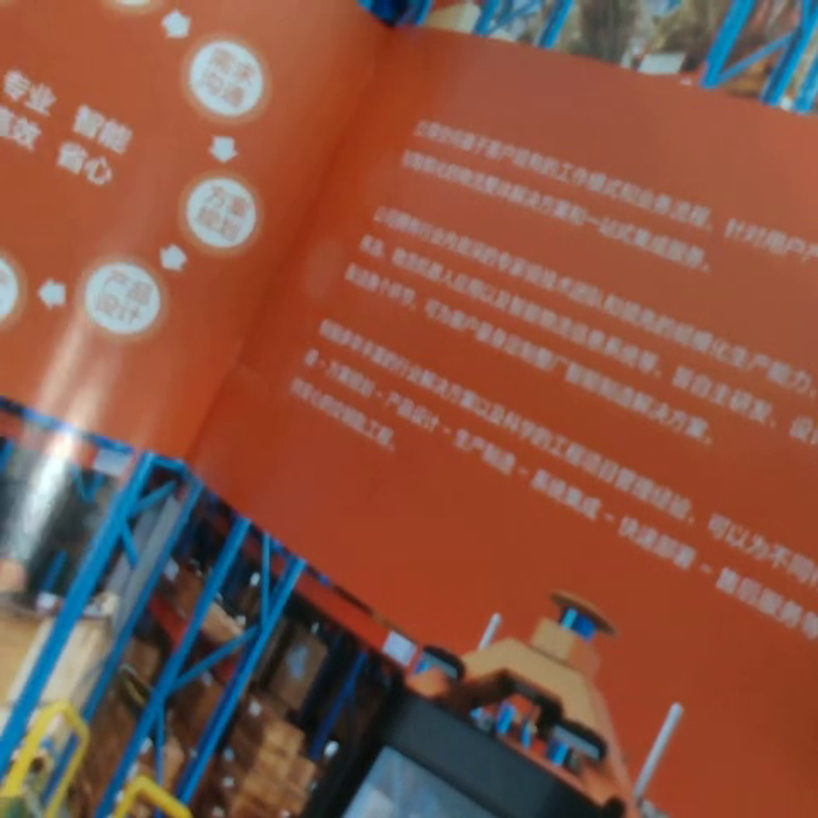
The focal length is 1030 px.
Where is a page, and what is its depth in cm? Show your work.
Location: (706, 365)
Endpoints: (606, 703), (760, 106)
Size in the image = √((760 - 606)² + (703 - 106)²) = 617 px
Physical size ≈ 8.5 cm
Depth = focal length × physical size / size in the image = 1030 × 8.5 / 617 = 14.2 cm
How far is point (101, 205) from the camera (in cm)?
18.9
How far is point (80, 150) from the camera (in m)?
0.189
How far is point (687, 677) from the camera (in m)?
0.132
